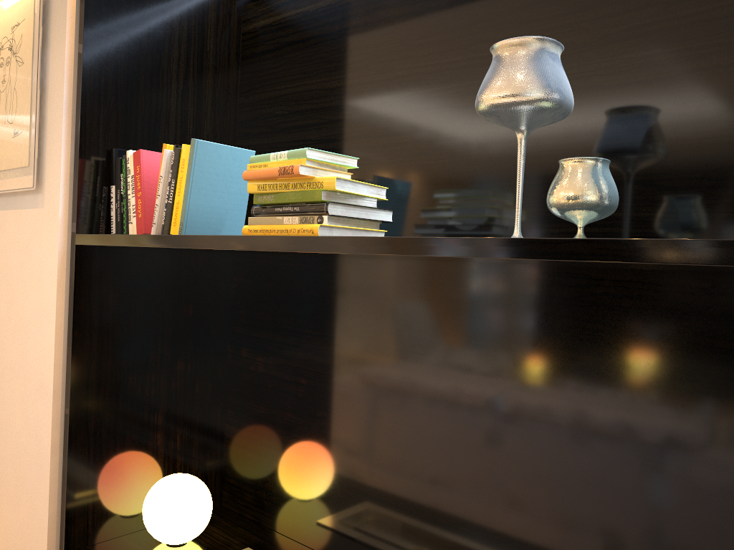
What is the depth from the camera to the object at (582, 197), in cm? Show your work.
Edges: (582, 157), (582, 238)
Real size across the view ~ 14.6 cm
Size in the image = 238 - 157 = 81 px
Focal length ~ 640 px
Distance = focal length * real size / size in the image = 640 * 14.6 / 81 = 115.4 cm
